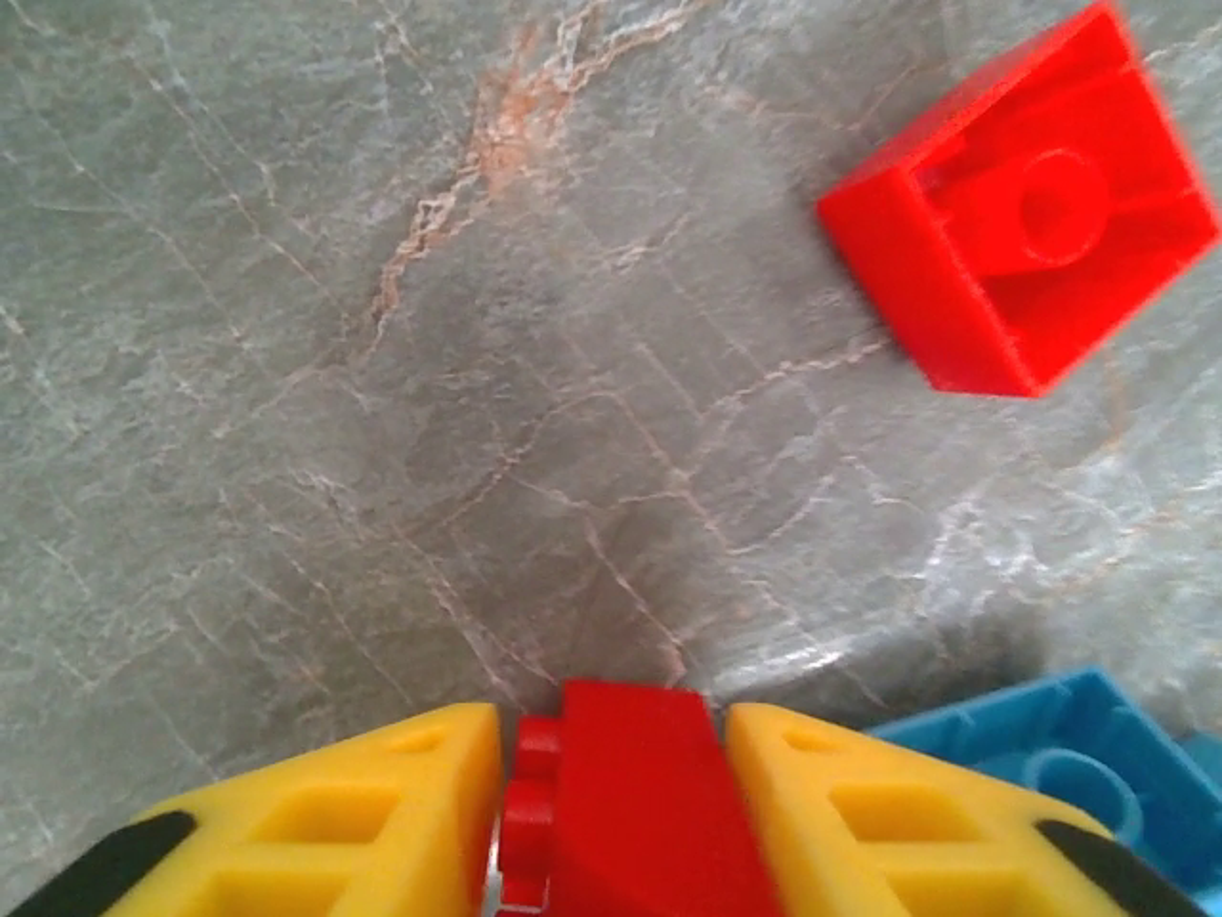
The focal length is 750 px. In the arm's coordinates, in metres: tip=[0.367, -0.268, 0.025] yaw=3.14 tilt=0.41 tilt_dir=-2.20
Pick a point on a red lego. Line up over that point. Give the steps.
Red lego: at (627, 831)
Spot straight below the gripper: (611, 738)
Error right in the picture ≈ -0.003 m
Error up in the picture ≈ -0.001 m
Picture right, in the arm's axes = (cos(yaw), sin(yaw)) = (cos(3.14), sin(3.14)) = (-1.000, 0.002)
Picture up, in the arm's axes = (-sin(yaw), cos(yaw)) = (-0.002, -1.000)
Move = error right × picture right + error up × picture up = -0.003 × (-1.000, 0.002) + (-0.001) × (-0.002, -1.000) = (0.003, 0.001) m
Target = tip + move = (0.367, -0.268) + (0.003, 0.001) = (0.370, -0.267) m
Length of the move = √(0.003² + 0.001²) = 0.003 m
Lined up before moving (within 0.02 m)? 0.003 < 0.02, so yes
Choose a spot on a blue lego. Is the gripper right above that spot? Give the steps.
Blue lego: at (1070, 765)
Spot straight below the gripper: (611, 738)
Error right in the picture ≈ 0.061 m
Error up in the picture ≈ -0.008 m
Picture right, in the arm's axes = (cos(yaw), sin(yaw)) = (cos(3.14), sin(3.14)) = (-1.000, 0.002)
Picture up, in the arm's axes = (-sin(yaw), cos(yaw)) = (-0.002, -1.000)
Move = error right × picture right + error up × picture up = 0.061 × (-1.000, 0.002) + (-0.008) × (-0.002, -1.000) = (-0.061, 0.008) m
Target = tip + move = (0.367, -0.268) + (-0.061, 0.008) = (0.306, -0.260) m
Length of the move = √((-0.061)² + 0.008²) = 0.062 m
Lined up (within 0.02 m)? 0.062 ≥ 0.02, so no
